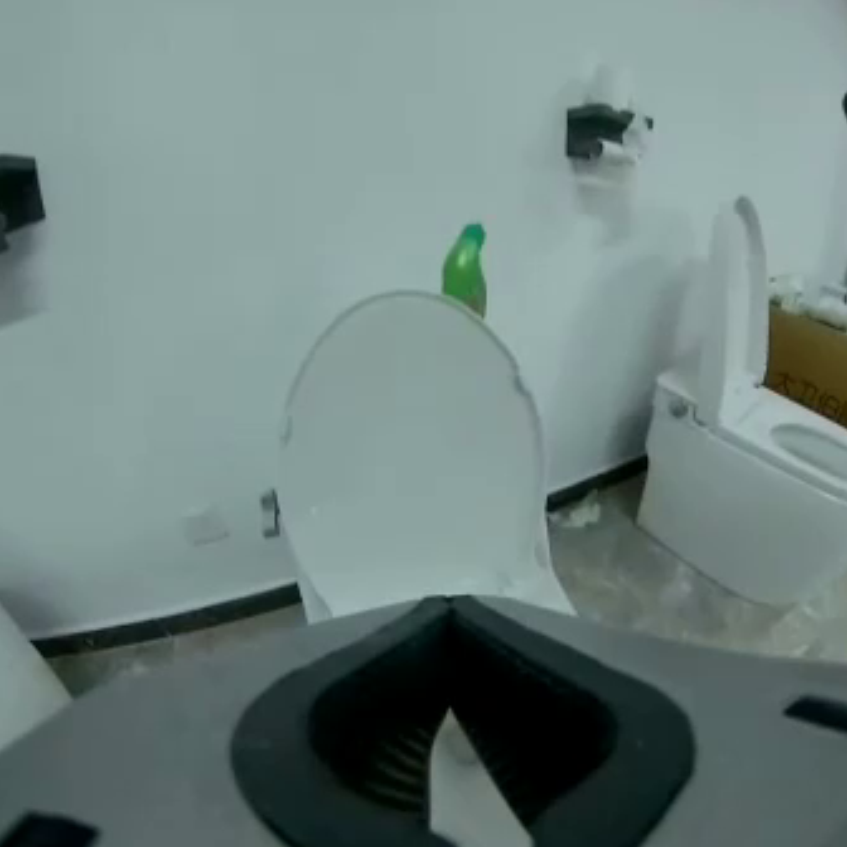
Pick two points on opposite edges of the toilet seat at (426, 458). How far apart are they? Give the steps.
True size ~ 34.3 cm
Opposite edges: (278, 481), (543, 440)
Size in the image = sqrt((543 - 278)**2 + (481 - 440)**2) = 268 px
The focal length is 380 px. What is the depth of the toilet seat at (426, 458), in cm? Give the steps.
Distance = focal length * true size / size in the image = 380 * 34.3 / 268 = 48.6 cm
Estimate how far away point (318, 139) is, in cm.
52.6
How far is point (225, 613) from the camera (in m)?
0.872
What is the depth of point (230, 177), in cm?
50.1
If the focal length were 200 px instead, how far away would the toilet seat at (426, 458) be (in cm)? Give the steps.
Distance = focal length * true size / size in the image = 200 * 34.3 / 268 = 25.6 cm
